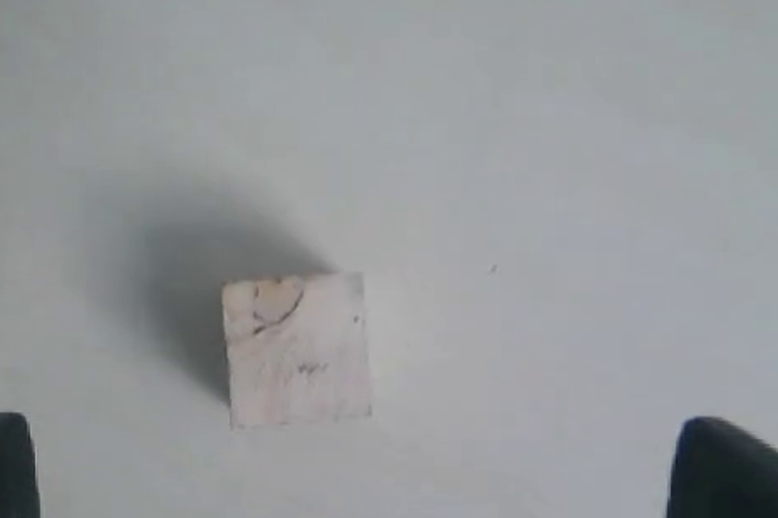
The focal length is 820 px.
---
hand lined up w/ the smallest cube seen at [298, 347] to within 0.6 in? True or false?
false
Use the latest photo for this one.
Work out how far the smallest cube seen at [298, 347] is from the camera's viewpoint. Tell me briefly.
Close to 8.9 in.
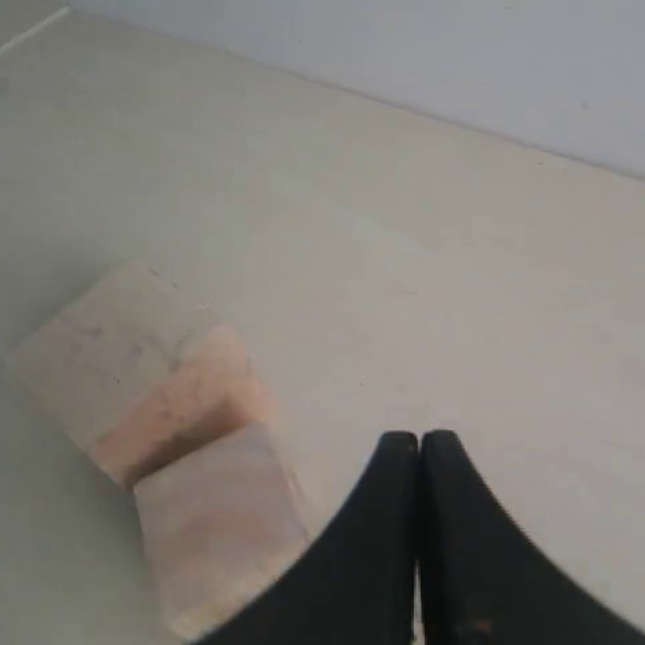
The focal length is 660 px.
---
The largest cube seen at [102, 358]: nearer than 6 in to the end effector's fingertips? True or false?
false
